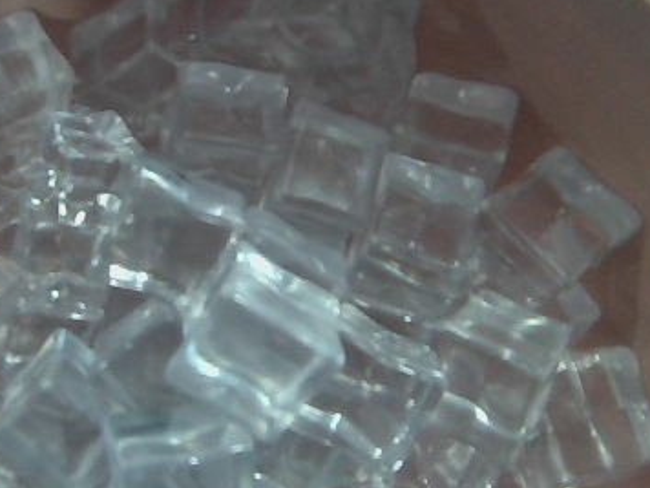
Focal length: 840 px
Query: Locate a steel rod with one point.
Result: No steel rod visible
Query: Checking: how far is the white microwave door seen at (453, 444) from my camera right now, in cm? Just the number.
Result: White microwave door not visible
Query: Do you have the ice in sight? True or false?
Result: True
